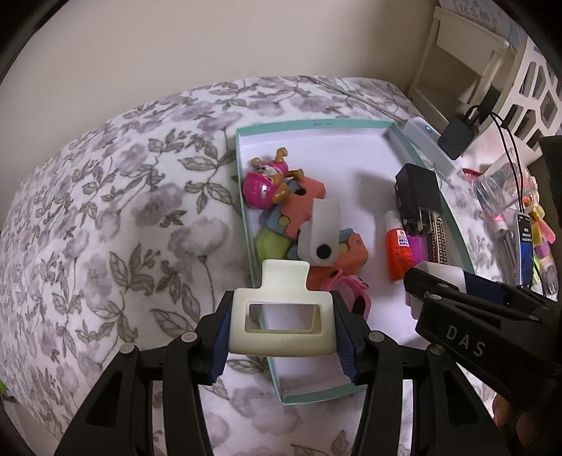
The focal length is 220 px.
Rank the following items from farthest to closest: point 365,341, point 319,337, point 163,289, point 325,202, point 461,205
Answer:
point 461,205 → point 163,289 → point 325,202 → point 319,337 → point 365,341

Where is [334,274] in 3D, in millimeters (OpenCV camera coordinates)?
(44, 27, 171)

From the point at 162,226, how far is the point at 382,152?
299 mm

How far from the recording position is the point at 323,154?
25.4 centimetres

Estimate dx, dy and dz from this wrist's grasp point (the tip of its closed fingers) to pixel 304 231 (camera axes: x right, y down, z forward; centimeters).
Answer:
(2.0, -4.3, 4.5)

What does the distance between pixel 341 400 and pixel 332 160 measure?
26.4 centimetres

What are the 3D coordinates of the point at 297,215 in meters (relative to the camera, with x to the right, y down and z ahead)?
(0.016, -0.023, 0.196)

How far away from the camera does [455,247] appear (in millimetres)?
190

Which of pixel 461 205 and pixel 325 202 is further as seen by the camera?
pixel 461 205

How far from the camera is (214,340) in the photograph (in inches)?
2.90

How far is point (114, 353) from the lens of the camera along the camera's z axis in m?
0.16

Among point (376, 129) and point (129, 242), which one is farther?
point (376, 129)

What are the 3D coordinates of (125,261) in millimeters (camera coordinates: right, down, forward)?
(-176, 23, 201)

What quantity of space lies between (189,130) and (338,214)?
27.1 cm

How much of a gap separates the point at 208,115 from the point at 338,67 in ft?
1.05

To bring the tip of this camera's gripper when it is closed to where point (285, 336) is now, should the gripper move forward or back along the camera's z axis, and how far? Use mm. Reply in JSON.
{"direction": "back", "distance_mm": 37}

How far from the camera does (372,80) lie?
0.36 metres

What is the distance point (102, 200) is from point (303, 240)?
0.30 m

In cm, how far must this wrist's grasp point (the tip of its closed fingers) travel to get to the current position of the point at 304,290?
2.7

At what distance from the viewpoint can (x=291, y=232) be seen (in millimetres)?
190

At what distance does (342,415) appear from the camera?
143 millimetres

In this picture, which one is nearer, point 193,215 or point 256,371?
point 256,371

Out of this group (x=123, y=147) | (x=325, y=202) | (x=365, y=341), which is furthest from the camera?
(x=123, y=147)

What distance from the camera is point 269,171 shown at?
18.9 cm

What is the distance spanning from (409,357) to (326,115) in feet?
1.10

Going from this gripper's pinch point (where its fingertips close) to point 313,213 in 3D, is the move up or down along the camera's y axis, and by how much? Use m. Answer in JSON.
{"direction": "up", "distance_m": 0.054}

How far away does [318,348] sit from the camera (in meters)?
0.09
